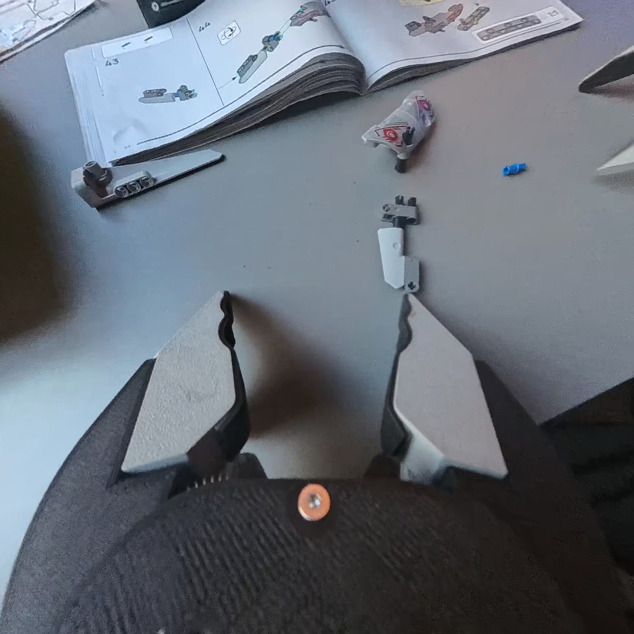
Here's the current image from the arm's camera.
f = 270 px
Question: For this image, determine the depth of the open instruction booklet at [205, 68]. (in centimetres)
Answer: 18.8 centimeters

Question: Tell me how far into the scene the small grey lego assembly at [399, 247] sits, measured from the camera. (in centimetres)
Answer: 15.2 centimeters

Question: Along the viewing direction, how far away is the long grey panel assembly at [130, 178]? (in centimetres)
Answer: 16.3 centimeters

